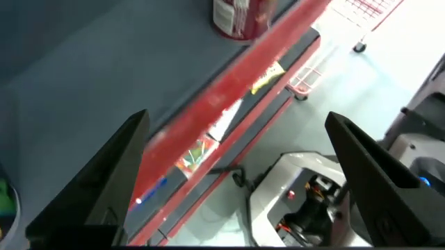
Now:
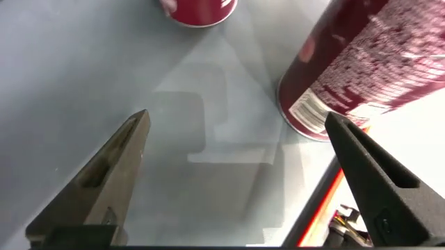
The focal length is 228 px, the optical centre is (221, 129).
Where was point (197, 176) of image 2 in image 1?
[175, 27]
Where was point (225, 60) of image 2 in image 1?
out of view
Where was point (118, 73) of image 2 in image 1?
out of view
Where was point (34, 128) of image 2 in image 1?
out of view
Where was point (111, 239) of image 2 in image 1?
on the gripper
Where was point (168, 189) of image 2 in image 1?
[156, 32]
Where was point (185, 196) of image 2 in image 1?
[166, 36]
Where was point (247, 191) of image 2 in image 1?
[205, 37]
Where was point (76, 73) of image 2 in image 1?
out of view
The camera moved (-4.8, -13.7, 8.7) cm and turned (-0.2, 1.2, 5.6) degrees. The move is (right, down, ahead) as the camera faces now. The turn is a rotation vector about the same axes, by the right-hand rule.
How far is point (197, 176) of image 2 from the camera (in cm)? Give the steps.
Same point in image 1: (175, 27)
Lens distortion: small
Without the rotation = (175, 27) rotated by (0.2, -1.2, -5.6) degrees = (160, 31)
Parallax in y = 31 - 176 = -145 px
Pixels from centre = 31 - 129 = -98 px
Depth = (focal length * move down - pixels from centre * move ahead) / parallax = (228 * (-13.7) - (-98) * 8.7) / (-145) = (-3123.6 - (-852.6)) / (-145) = -2271 / (-145) = 15.7 cm
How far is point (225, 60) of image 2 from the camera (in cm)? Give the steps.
Same point in image 1: out of view, so can't triangulate
Depth by eye ≈ 18.3 cm
